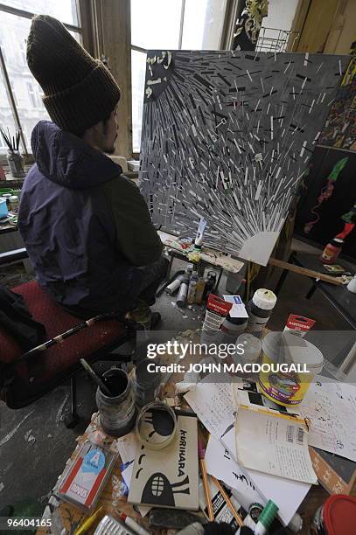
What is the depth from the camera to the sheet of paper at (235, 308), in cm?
78.3
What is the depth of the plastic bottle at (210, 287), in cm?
170.9
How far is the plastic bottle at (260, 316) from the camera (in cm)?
78.6
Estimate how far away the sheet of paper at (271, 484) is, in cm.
48.0
